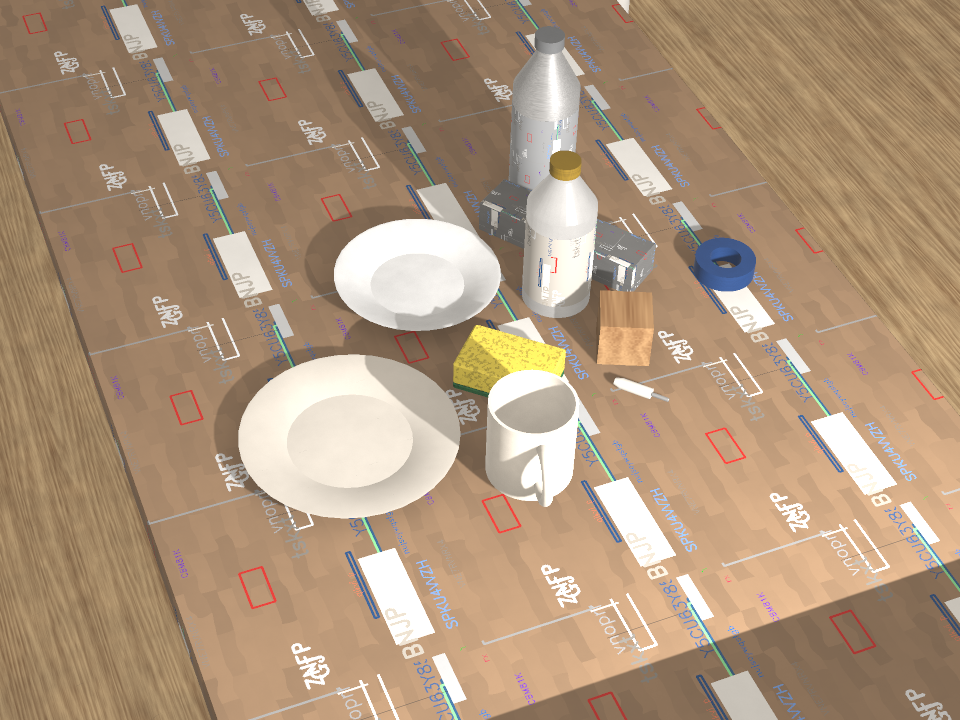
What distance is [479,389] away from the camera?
1608mm

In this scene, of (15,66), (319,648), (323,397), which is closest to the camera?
(319,648)

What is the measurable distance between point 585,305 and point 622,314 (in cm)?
8.5

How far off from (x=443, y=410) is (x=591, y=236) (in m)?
0.226

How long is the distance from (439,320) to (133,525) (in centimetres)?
90.5

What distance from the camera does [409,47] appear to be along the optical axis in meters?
2.017

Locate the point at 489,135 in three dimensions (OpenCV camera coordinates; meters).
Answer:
(0.011, -0.252, 1.900)

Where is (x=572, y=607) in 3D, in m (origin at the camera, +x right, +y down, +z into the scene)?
(0.079, 0.210, 1.441)

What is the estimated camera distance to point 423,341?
5.461 ft

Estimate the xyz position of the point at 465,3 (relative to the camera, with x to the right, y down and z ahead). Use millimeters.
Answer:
(-18, -439, 2086)

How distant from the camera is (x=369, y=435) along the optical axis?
5.148 feet

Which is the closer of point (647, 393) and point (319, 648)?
point (319, 648)

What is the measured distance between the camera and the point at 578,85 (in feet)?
5.662

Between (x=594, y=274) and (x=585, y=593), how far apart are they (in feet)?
1.309

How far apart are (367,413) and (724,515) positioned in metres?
0.344

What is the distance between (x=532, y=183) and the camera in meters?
1.780

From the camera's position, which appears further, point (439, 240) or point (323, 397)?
point (439, 240)

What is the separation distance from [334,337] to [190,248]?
202 millimetres

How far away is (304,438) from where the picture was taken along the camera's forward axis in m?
1.565

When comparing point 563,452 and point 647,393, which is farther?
point 647,393

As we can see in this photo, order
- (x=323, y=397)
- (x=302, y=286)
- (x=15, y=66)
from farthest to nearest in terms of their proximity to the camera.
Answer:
(x=15, y=66) → (x=302, y=286) → (x=323, y=397)

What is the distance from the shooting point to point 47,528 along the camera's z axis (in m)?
2.395

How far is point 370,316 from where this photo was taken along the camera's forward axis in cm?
166.2
